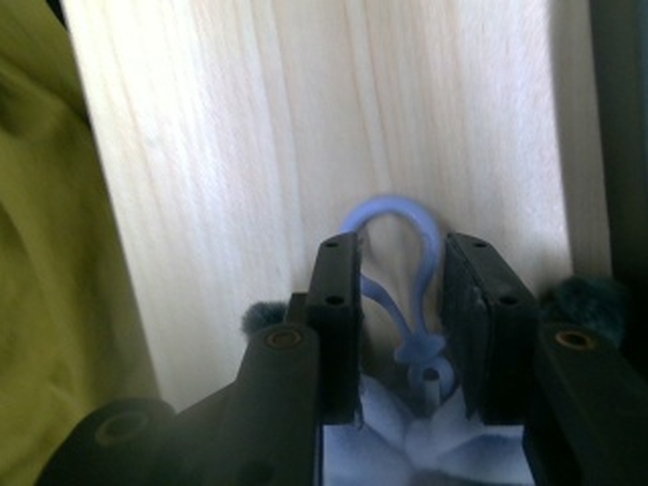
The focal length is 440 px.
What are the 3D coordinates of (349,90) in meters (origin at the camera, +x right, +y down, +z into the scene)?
(0.007, -0.040, 0.114)

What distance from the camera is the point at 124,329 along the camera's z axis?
0.696 feet

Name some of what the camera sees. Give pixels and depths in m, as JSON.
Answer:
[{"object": "small blue keychain toy", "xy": [403, 304], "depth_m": 0.104}]

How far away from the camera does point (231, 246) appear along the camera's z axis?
134 mm

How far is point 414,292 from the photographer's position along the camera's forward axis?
10.2 cm

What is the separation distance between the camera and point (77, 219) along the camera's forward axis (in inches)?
7.64

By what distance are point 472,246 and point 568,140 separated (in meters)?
0.036

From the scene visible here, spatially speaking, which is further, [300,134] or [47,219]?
[47,219]

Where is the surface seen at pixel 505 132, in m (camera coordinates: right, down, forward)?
(0.045, -0.027, 0.105)

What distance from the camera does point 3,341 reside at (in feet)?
0.697

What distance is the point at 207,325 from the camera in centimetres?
14.3

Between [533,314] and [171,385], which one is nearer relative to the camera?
[533,314]

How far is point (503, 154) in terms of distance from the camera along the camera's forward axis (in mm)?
106

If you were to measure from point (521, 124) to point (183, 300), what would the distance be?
4.37 inches

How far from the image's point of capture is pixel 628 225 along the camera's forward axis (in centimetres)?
10.0

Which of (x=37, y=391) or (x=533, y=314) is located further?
(x=37, y=391)

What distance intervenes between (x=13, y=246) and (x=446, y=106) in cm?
19.0

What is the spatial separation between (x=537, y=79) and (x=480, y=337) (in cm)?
6.6
